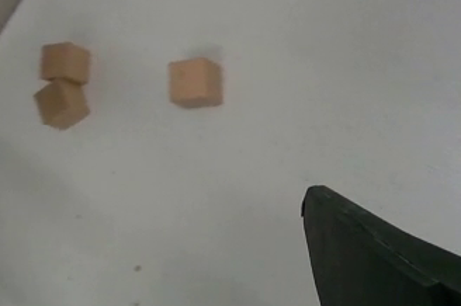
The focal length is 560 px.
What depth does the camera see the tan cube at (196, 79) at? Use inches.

15.6 inches

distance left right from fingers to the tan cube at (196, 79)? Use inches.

right: 1.1 inches

